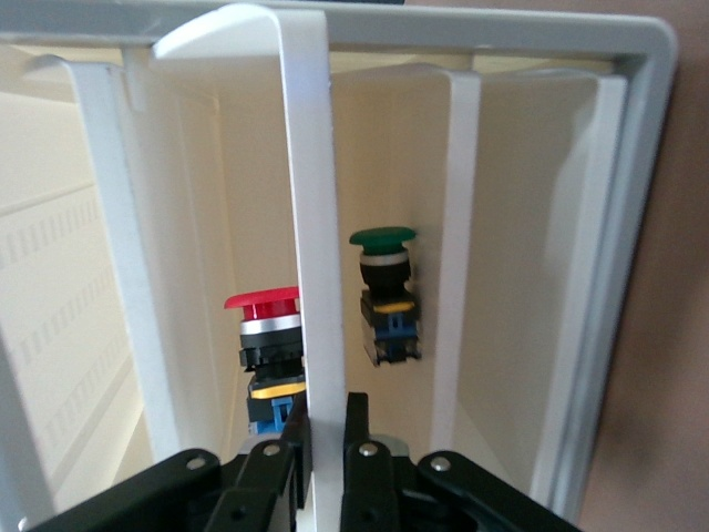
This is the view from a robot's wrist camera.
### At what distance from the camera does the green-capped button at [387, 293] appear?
252 millimeters.

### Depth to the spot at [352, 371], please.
325 millimeters.

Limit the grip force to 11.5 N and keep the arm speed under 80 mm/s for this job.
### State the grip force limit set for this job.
The grip force limit is 11.5 N.

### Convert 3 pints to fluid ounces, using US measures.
Three US pints equal 48 US fluid ounces.

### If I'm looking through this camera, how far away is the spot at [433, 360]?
212 millimeters.

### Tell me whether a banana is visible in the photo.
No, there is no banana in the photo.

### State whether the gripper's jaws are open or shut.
The gripper's jaws are open, with a gap between them.

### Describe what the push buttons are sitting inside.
They are inside a pale plastic container split into sections by upright dividers.

